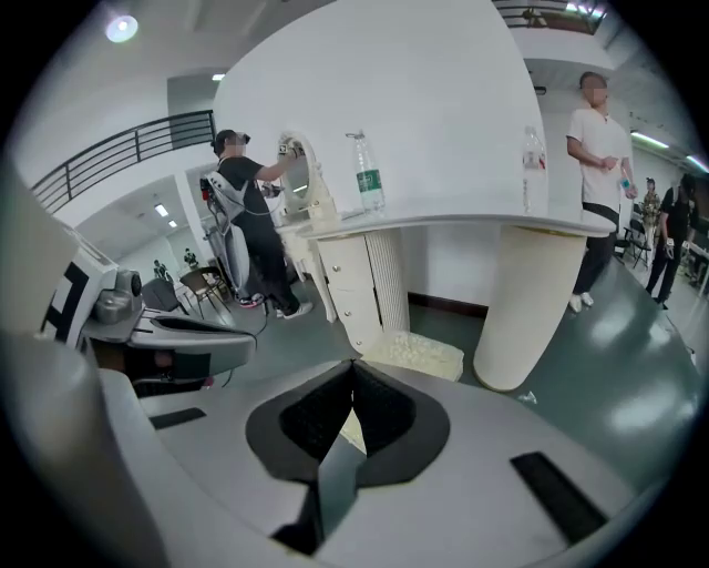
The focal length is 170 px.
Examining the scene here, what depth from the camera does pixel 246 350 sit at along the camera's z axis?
0.405ft

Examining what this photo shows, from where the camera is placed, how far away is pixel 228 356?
107mm

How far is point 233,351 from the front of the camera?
0.11m

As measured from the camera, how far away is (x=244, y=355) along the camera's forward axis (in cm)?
12.2

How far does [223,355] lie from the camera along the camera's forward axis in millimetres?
102

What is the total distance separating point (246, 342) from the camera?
0.409 feet

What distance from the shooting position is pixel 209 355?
0.303 feet
